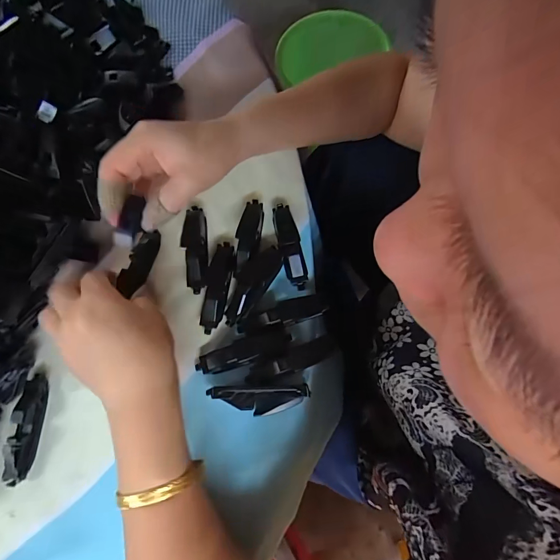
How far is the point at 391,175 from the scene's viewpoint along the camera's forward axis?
1.356 ft

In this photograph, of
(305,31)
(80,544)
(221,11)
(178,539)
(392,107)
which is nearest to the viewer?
(178,539)

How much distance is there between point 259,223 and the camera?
0.336 meters

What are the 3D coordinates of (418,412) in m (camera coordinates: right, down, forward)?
(0.095, 0.091, 0.249)

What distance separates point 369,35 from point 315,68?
21.7cm

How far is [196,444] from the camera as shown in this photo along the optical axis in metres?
0.280

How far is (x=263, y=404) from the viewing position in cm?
28.4

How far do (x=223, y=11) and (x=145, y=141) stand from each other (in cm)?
30.1

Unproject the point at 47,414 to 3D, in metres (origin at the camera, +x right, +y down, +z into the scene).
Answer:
(-0.195, 0.112, 0.303)

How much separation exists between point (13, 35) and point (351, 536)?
47.76 inches

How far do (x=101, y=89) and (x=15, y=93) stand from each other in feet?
0.231

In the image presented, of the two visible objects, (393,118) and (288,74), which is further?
(288,74)

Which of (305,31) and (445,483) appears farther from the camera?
(305,31)

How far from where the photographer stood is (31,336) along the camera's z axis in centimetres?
31.6

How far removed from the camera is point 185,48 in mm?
400

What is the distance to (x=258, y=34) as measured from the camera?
1047 millimetres

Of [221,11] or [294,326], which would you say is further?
[221,11]

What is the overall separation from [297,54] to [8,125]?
105.7 cm

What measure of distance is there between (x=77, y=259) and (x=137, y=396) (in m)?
0.167

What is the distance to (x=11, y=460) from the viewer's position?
27.8cm

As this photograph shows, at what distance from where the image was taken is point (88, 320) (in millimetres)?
241

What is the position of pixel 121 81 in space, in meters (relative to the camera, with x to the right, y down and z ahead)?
(-0.154, -0.193, 0.352)

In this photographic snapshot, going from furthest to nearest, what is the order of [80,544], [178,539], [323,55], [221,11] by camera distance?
[323,55] > [221,11] > [80,544] > [178,539]
